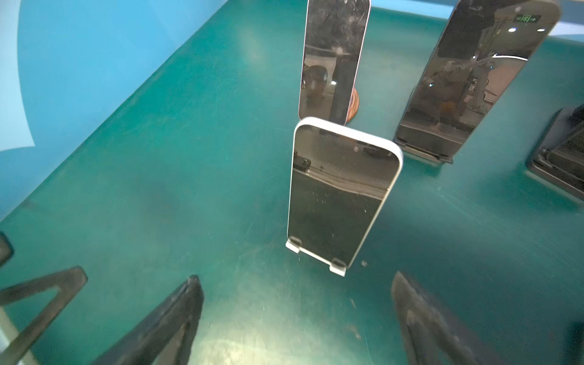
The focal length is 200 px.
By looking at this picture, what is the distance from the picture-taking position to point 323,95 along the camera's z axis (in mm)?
280

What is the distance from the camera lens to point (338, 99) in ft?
0.912

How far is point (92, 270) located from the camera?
268 millimetres

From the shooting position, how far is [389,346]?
0.657ft

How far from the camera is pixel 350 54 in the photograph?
9.50 inches

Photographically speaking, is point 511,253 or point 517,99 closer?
point 511,253

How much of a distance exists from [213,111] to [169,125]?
0.082 metres

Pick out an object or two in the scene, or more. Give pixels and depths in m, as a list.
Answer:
- white-framed phone (342,196): 0.173 m

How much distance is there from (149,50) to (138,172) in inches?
10.28

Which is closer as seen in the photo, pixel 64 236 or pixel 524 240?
pixel 524 240

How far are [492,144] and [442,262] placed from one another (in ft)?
0.577

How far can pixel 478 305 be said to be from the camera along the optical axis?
8.07 inches

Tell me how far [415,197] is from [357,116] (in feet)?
0.464

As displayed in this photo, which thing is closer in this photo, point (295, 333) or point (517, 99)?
point (295, 333)

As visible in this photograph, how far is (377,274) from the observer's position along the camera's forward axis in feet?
0.748

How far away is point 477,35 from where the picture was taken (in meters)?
0.182

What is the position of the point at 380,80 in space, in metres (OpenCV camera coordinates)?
(0.155, -0.154, 0.353)

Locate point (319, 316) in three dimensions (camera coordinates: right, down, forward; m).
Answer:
(0.031, 0.139, 0.218)
